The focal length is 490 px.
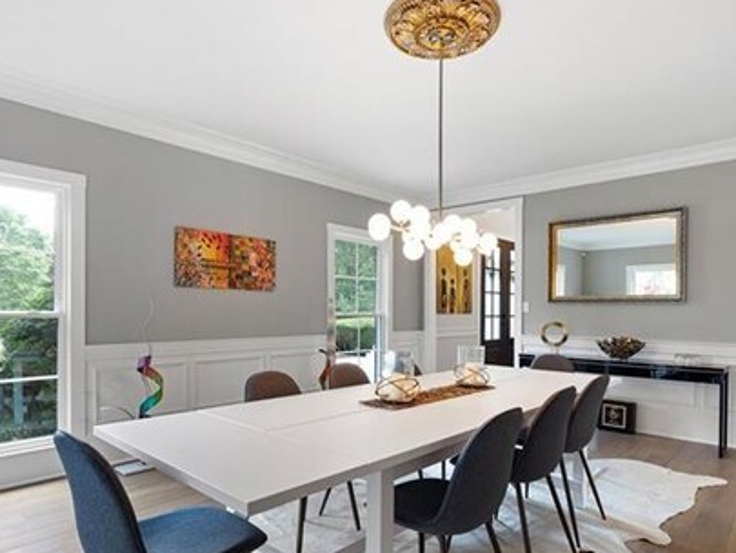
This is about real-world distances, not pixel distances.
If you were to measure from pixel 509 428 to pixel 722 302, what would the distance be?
3.64 m

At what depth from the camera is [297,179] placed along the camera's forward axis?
4.84 m

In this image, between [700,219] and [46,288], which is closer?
[46,288]

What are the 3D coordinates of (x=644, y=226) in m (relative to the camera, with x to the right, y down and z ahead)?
(2.62, -0.46, 4.57)

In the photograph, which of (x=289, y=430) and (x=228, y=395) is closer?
(x=289, y=430)

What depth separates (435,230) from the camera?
2.66 m

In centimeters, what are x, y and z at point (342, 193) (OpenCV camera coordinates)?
(-27, -87, 530)

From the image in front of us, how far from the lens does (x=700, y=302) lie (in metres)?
4.26

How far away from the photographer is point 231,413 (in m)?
2.07

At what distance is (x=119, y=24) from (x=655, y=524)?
387 centimetres

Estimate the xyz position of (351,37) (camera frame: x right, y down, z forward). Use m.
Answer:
(-0.08, -1.24, 2.63)

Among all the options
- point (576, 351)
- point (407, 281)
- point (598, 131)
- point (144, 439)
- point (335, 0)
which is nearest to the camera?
point (144, 439)

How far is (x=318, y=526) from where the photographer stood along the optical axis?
2.58 meters

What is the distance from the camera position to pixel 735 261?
411 centimetres

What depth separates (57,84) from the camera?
128 inches

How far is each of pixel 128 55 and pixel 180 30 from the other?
0.48m

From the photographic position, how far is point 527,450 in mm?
1941

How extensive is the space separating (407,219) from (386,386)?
0.86m

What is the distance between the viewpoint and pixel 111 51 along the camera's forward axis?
285cm

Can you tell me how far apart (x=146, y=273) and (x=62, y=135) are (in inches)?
41.7

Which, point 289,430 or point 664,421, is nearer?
point 289,430

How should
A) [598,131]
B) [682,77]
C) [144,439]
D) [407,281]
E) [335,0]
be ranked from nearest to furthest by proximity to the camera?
[144,439]
[335,0]
[682,77]
[598,131]
[407,281]

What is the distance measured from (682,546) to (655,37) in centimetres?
261
